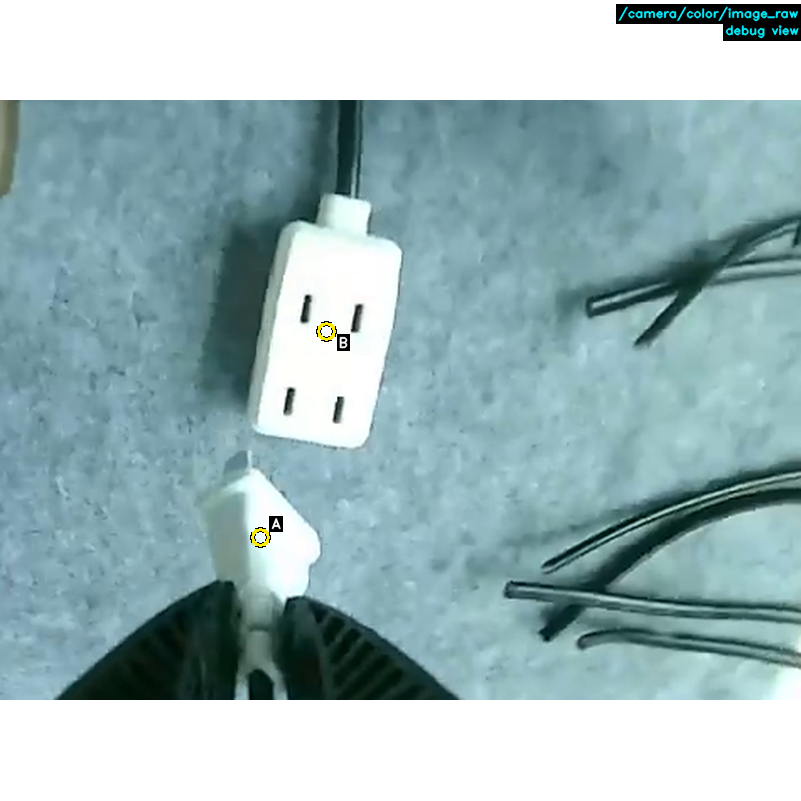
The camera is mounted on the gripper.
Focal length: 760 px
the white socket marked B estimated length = 56 mm.
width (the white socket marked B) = 30 mm.
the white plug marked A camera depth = 139 mm.
